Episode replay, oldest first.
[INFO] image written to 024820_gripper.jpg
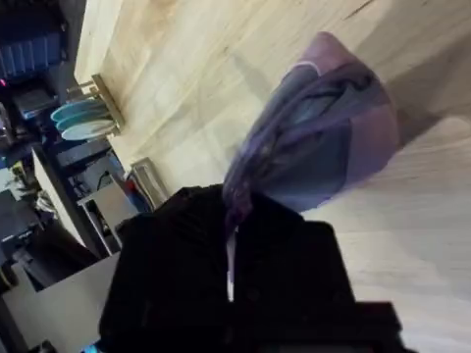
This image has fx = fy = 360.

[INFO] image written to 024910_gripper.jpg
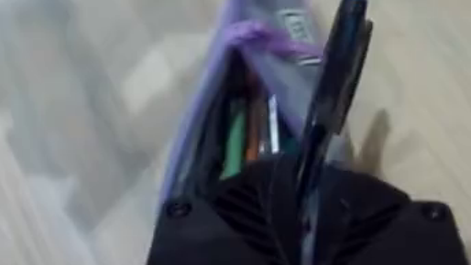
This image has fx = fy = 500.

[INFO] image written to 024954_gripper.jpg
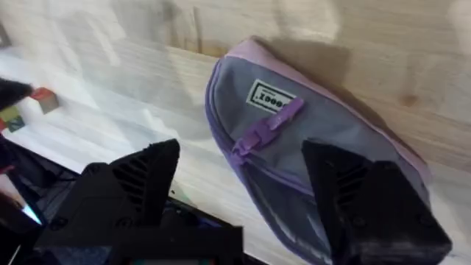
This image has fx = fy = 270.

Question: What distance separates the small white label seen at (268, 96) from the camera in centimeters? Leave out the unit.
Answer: 21.0

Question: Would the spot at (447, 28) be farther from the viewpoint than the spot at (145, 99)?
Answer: Nope

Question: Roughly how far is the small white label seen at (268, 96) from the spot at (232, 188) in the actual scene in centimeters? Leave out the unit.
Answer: 21.3

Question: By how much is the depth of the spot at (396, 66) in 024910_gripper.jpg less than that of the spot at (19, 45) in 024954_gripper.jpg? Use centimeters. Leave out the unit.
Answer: 6.1

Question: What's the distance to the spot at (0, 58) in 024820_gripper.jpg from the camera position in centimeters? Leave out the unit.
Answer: 340.6

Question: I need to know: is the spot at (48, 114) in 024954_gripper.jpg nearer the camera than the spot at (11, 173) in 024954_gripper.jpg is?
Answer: Yep

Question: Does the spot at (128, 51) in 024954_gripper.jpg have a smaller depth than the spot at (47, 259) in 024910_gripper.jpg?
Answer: Yep

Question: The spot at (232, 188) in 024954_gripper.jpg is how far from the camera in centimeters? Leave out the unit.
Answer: 38.9

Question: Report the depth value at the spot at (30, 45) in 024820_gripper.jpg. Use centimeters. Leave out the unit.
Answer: 345.5

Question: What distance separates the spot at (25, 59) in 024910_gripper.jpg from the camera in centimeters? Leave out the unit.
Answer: 42.6

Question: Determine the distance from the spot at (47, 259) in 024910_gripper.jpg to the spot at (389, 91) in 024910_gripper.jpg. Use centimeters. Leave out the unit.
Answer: 28.1

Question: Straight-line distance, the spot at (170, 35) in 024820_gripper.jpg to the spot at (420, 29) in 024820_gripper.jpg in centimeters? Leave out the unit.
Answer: 33.1

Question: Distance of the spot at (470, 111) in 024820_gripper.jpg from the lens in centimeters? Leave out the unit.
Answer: 23.8

